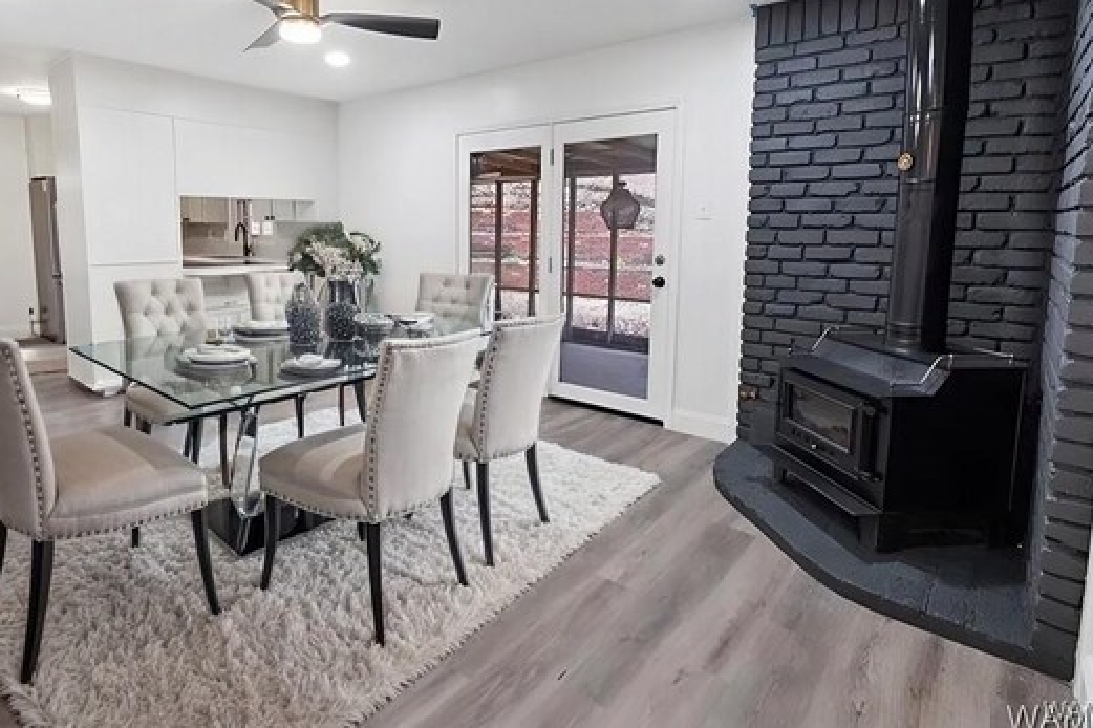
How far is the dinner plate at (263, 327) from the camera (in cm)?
305.1
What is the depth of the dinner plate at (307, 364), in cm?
234.8
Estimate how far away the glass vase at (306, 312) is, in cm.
280.1
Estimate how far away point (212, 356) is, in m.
2.459
